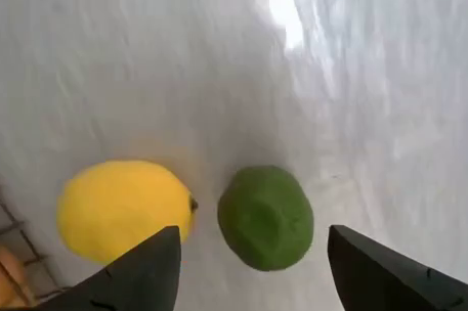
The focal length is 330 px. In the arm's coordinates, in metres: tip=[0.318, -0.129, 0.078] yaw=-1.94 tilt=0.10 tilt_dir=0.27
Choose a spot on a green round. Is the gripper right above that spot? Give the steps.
Green round: pixel (266, 216)
Going straight down, the gripper lands at: (252, 197)
Offset right in the image ≈ 0.006 m
Offset up in the image ≈ -0.007 m
Image right, in the arm's axes = (cos(yaw), sin(yaw)) = (cos(-1.94), sin(-1.94)) = (-0.361, -0.933)
Image up, in the arm's axes = (-sin(yaw), cos(yaw)) = (0.933, -0.361)
Move = offset right · image right + offset up · image up = 0.006 · (-0.361, -0.933) + (-0.007) · (0.933, -0.361) = (-0.009, -0.003) m
New position = tip + move = (0.318, -0.129) + (-0.009, -0.003) = (0.309, -0.132) m
Length of the move = √((-0.009)² + (-0.003)²) = 0.009 m
Lined up (within 0.02 m)? 0.009 < 0.02, so yes
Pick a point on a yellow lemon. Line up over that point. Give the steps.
Yellow lemon: pixel (123, 208)
Going straight down, the gripper lands at: (252, 197)
Offset right in the image ≈ -0.060 m
Offset up in the image ≈ -0.004 m
Image right, in the arm's axes = (cos(yaw), sin(yaw)) = (cos(-1.94), sin(-1.94)) = (-0.361, -0.933)
Image up, in the arm's axes = (-sin(yaw), cos(yaw)) = (0.933, -0.361)
Move = offset right · image right + offset up · image up = -0.060 · (-0.361, -0.933) + (-0.004) · (0.933, -0.361) = (0.018, 0.057) m
New position = tip + move = (0.318, -0.129) + (0.018, 0.057) = (0.336, -0.072) m
Length of the move = √(0.018² + 0.057²) = 0.060 m
Lined up before moving (within 0.02 m)? 0.060 ≥ 0.02, so no
